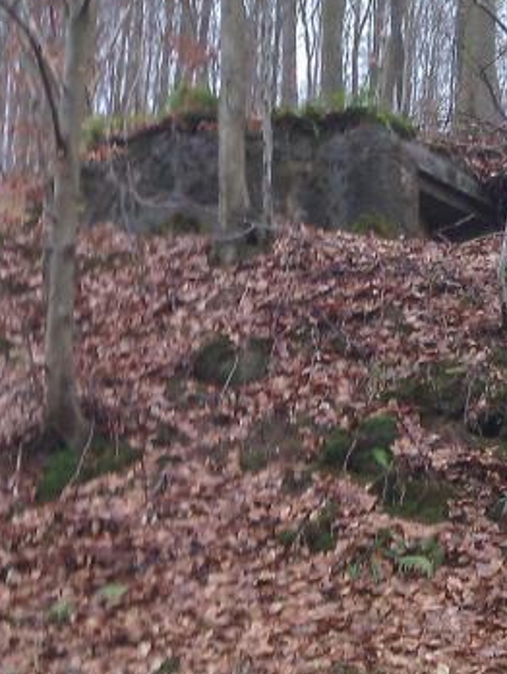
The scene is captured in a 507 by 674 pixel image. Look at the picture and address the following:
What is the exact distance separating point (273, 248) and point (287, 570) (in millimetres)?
4373

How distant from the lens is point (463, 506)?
7.01m

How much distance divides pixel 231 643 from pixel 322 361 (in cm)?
311

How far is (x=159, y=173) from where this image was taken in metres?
12.6

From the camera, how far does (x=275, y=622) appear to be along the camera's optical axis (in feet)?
20.6

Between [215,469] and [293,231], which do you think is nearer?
[215,469]

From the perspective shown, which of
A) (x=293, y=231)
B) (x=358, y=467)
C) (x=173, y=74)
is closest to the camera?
(x=358, y=467)

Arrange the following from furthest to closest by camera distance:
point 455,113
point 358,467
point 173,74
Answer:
point 173,74 > point 455,113 > point 358,467

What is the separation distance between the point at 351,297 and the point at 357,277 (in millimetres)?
350

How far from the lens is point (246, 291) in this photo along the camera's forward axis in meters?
9.94

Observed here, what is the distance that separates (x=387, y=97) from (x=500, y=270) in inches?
292

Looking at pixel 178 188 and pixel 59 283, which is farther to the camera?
pixel 178 188

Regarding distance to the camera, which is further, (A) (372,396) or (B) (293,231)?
(B) (293,231)

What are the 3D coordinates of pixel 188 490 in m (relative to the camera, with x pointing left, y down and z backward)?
(0.45, 1.08, -7.74)

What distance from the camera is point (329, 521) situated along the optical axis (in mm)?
7082

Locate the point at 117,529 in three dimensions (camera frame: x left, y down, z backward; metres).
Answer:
(0.91, 1.29, -7.42)

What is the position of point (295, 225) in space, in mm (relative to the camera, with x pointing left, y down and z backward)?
(-420, -1121, -11024)

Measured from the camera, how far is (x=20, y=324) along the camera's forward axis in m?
10.4

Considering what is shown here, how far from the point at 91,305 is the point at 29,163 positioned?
612 cm

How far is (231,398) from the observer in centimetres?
870

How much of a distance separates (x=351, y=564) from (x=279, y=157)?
6.43 meters

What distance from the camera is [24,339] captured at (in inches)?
398

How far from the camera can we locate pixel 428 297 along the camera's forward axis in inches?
360
